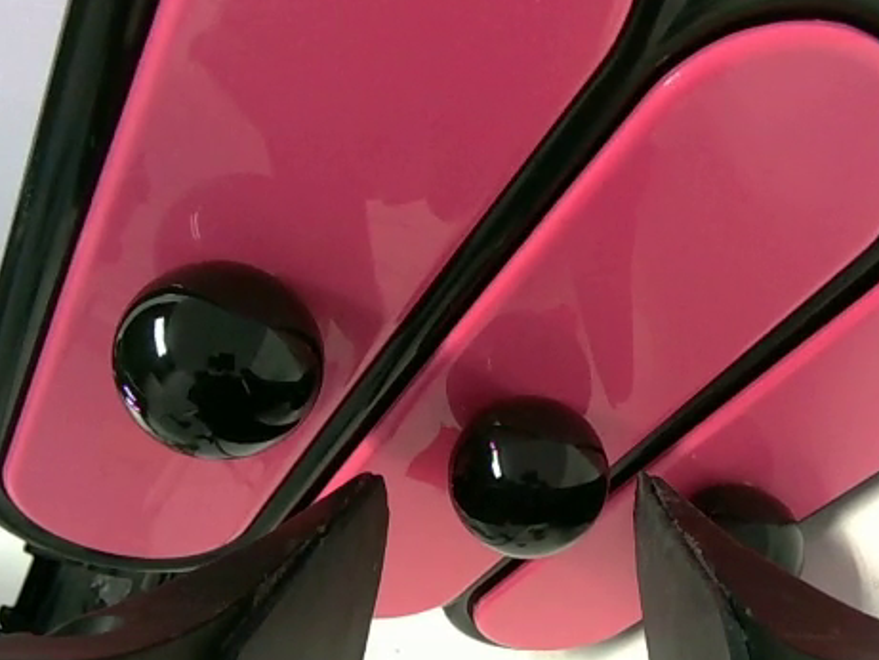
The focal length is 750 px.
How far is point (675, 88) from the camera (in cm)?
10.2
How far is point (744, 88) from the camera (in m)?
0.103
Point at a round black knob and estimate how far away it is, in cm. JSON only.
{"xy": [218, 351], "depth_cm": 10.8}
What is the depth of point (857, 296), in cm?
13.8
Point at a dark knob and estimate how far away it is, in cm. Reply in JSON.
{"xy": [742, 510], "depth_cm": 16.9}
